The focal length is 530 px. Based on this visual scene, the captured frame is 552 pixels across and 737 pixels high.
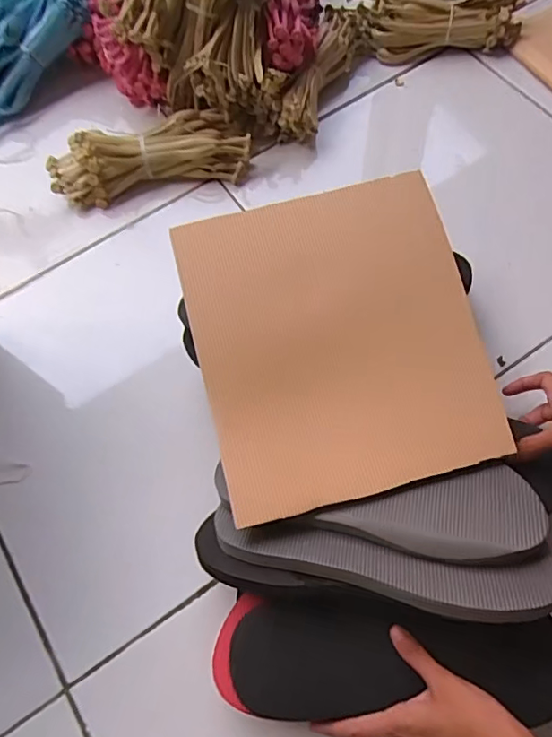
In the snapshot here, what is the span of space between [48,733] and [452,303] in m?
0.49

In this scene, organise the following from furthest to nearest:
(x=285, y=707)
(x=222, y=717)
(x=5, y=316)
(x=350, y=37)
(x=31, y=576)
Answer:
(x=350, y=37)
(x=5, y=316)
(x=31, y=576)
(x=222, y=717)
(x=285, y=707)

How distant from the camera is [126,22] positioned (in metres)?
0.57

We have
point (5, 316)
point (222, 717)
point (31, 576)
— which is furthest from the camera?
point (5, 316)

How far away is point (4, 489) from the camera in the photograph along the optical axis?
20.15 inches

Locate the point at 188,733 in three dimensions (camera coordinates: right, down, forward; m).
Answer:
(-0.072, 0.302, 0.434)

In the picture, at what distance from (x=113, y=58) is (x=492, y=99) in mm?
473

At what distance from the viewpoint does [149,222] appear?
63.2cm

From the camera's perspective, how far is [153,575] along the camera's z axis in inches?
19.53

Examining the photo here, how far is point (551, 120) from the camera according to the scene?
647mm

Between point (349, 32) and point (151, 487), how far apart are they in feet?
1.98

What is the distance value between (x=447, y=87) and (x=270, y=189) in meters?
0.27

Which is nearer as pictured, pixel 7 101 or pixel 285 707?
pixel 285 707

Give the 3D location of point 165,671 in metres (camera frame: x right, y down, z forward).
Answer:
(-0.095, 0.260, 0.450)

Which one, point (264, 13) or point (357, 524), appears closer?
point (357, 524)

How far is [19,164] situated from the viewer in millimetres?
683

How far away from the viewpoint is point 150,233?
629 millimetres

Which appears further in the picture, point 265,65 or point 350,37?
point 350,37

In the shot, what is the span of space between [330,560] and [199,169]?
46.8 cm

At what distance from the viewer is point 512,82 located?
68.5 cm

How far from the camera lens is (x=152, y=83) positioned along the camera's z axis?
2.047 ft

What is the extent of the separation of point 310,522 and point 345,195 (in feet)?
0.93

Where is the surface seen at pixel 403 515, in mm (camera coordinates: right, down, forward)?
(98, 113, 404)
